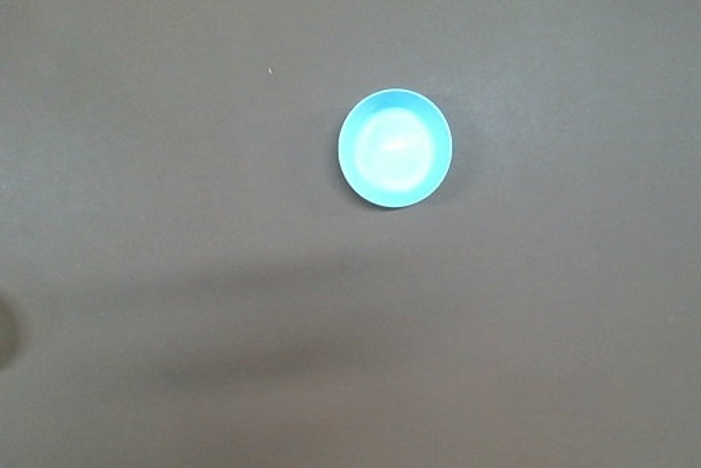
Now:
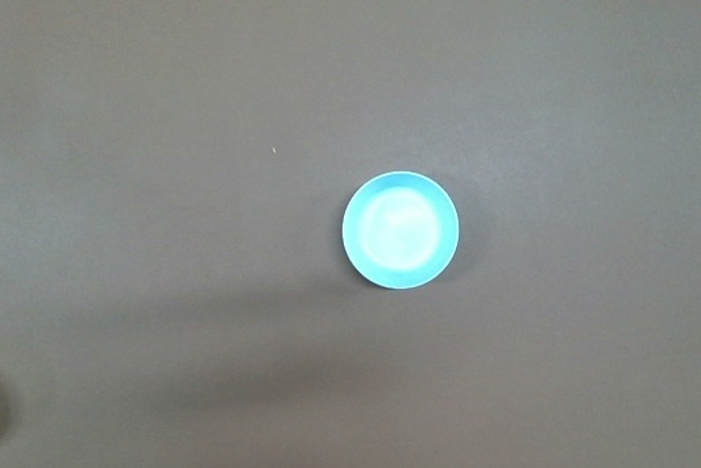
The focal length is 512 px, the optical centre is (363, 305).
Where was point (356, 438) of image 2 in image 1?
[353, 356]
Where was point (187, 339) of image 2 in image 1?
[188, 261]
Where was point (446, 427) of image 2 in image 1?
[439, 346]
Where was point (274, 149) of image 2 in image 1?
[270, 70]
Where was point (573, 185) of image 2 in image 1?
[566, 105]
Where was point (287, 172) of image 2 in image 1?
[283, 92]
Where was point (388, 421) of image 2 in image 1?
[383, 340]
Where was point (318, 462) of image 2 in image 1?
[316, 380]
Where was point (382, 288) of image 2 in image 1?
[377, 206]
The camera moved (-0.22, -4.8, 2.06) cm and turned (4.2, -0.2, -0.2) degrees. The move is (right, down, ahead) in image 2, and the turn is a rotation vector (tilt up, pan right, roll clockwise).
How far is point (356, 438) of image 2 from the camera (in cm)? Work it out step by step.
Same point in image 1: (353, 356)
Lens distortion: small
Without the rotation = (353, 356) rotated by (-4.2, 0.2, 0.2) degrees = (354, 394)
Parallax in y = 394 - 438 = -44 px
Pixels from centre = 394 - 305 = 89 px
Depth = (focal length * move down - pixels from centre * move ahead) / parallax = (512 * (-4.8) - 89 * 2.06) / (-44) = (-2457.6 - 183.34) / (-44) = -2640.94 / (-44) = 60.0 cm
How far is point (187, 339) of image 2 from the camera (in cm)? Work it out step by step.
Same point in image 1: (188, 261)
Lens distortion: small
Without the rotation = (188, 261) rotated by (-4.2, 0.2, 0.2) degrees = (191, 298)
Parallax in y = 298 - 339 = -41 px
Pixels from centre = 298 - 305 = -7 px
Depth = (focal length * move down - pixels from centre * move ahead) / parallax = (512 * (-4.8) - (-7) * 2.06) / (-41) = (-2457.6 - (-14.42)) / (-41) = -2443.18 / (-41) = 59.6 cm
